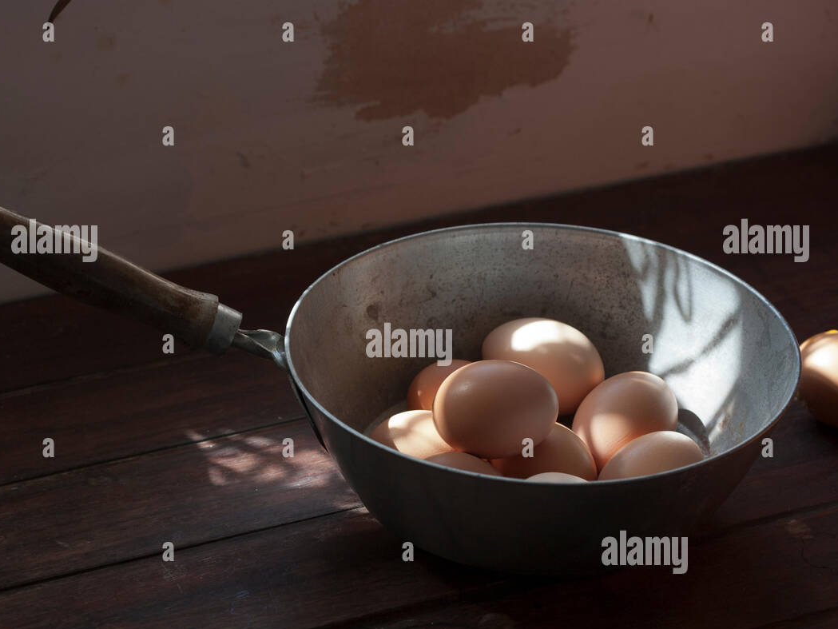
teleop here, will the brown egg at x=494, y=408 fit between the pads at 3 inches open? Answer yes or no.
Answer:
Yes
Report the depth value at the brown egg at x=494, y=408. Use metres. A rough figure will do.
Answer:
It's 0.69 metres away.
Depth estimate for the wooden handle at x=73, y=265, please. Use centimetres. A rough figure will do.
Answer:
Estimated at 69 centimetres.
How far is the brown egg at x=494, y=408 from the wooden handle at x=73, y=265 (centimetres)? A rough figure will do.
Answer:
The distance is about 19 centimetres.
